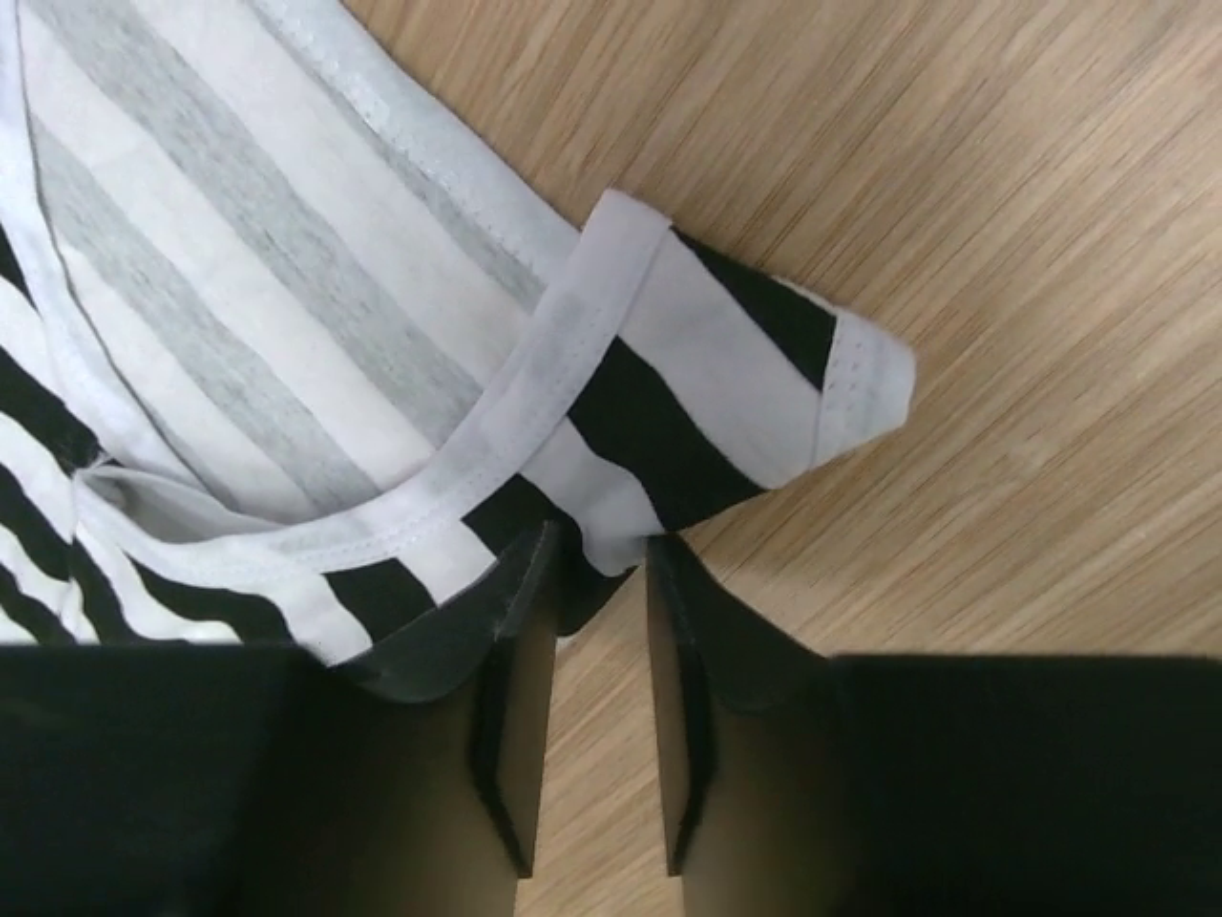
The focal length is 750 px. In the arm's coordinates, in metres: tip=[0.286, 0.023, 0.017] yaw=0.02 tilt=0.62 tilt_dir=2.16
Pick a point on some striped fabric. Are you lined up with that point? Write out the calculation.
Striped fabric: at (316, 362)
Where the gripper would land, going straight down: (611, 534)
Offset right in the image ≈ -0.068 m
Offset up in the image ≈ 0.030 m
Image right, in the arm's axes = (cos(yaw), sin(yaw)) = (cos(0.02), sin(0.02)) = (1.000, 0.020)
Image up, in the arm's axes = (-sin(yaw), cos(yaw)) = (-0.020, 1.000)
Move = offset right · image right + offset up · image up = -0.068 · (1.000, 0.020) + 0.030 · (-0.020, 1.000) = (-0.069, 0.029) m
New position = tip + move = (0.286, 0.023) + (-0.069, 0.029) = (0.217, 0.052) m
Distance to move = √((-0.069)² + 0.029²) = 0.075 m
Lined up (within 0.02 m)? 0.075 ≥ 0.02, so no
